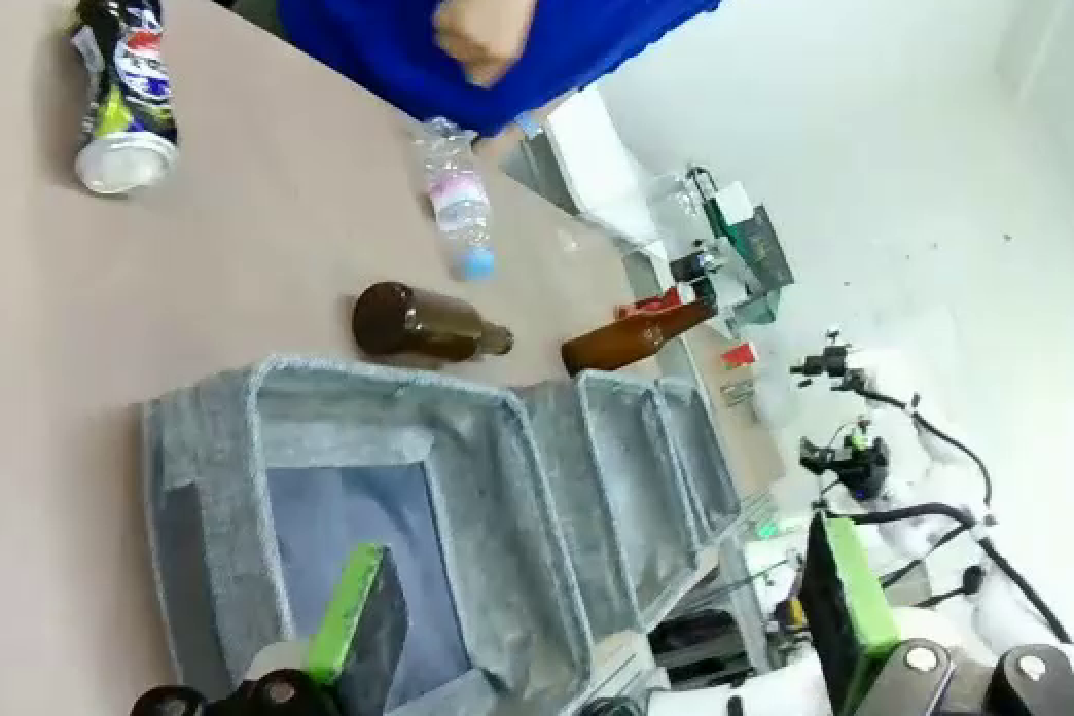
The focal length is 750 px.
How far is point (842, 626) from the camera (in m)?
0.104
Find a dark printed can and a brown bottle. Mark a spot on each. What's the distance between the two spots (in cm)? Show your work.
Dark printed can: pixel (128, 151), depth ≈ 34.7 cm
Brown bottle: pixel (402, 317), depth ≈ 52.3 cm
Gap across the image ≈ 15.0 cm
Depth gap = 52.3 - 34.7 = 17.6 cm
Distance = √(gap across the image² + depth gap²) = √(15.0² + 17.6²) = 23.1 cm
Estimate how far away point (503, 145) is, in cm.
93.3
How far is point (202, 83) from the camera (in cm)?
48.8
